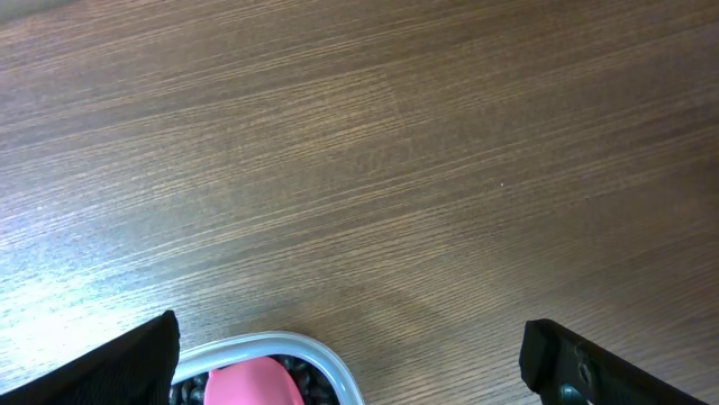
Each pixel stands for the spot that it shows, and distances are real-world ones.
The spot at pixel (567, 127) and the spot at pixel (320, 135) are 192 mm apart.
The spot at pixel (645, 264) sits 265 mm from the camera.
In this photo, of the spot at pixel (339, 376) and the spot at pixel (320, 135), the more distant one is the spot at pixel (320, 135).
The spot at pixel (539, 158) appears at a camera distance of 277 mm.
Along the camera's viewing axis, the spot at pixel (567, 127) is 281 mm out.
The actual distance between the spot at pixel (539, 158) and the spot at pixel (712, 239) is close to 139 mm.
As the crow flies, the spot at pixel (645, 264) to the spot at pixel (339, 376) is 239 mm.
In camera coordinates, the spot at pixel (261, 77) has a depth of 286 mm.
